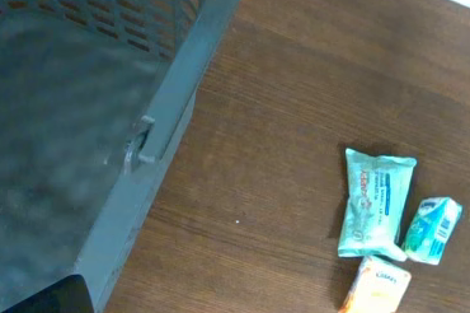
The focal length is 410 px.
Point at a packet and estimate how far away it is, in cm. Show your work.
Position in the image: (380, 174)
Opposite edges: (373, 253), (381, 157)
Apparent size = sqrt((381 - 373)**2 + (253 - 157)**2) = 96 px
Physical size ~ 11.4 cm
Distance = focal length * physical size / apparent size = 410 * 11.4 / 96 = 48.7 cm
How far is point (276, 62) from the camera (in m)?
0.526
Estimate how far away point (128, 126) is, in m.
0.468
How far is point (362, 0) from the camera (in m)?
0.568
